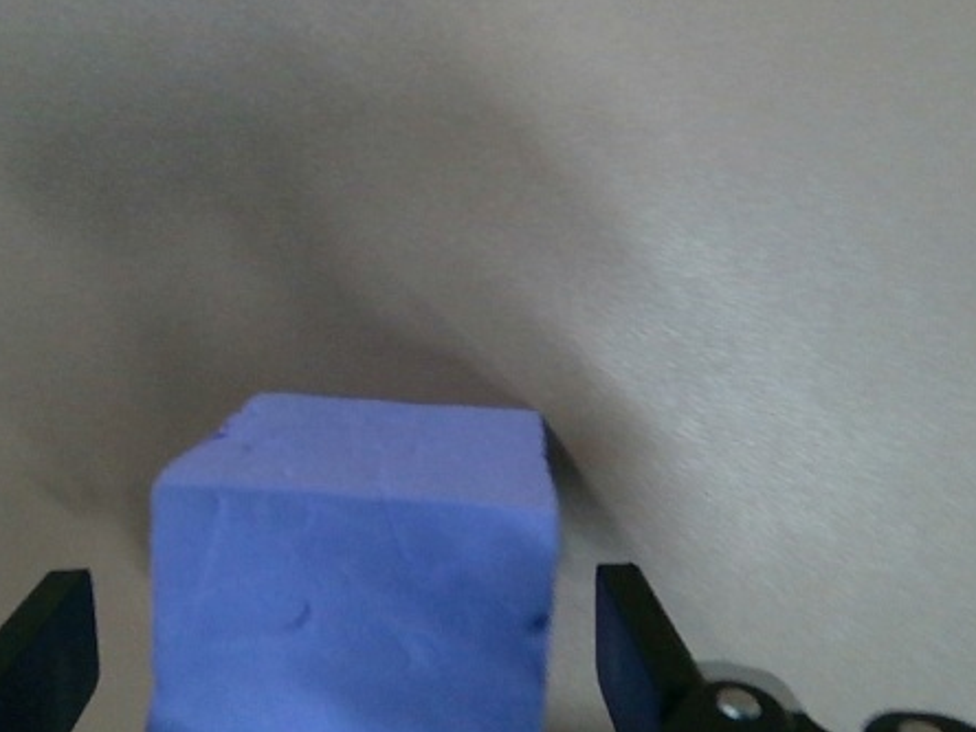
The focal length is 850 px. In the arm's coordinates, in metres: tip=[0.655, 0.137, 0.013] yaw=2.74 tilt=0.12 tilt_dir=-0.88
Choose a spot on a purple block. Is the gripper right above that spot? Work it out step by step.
Purple block: pixel (357, 550)
Going straight down, the gripper lands at: (347, 576)
Error right in the picture ≈ 0.008 m
Error up in the picture ≈ 0.022 m
Picture right, in the arm's axes = (cos(yaw), sin(yaw)) = (cos(2.74), sin(2.74)) = (-0.920, 0.391)
Picture up, in the arm's axes = (-sin(yaw), cos(yaw)) = (-0.391, -0.920)
Move = error right × picture right + error up × picture up = 0.008 × (-0.920, 0.391) + 0.022 × (-0.391, -0.920) = (-0.016, -0.017) m
Target = tip + move = (0.655, 0.137) + (-0.016, -0.017) = (0.639, 0.120) m
Length of the move = √((-0.016)² + (-0.017)²) = 0.023 m
Lined up (within 0.02 m)? 0.023 ≥ 0.02, so no
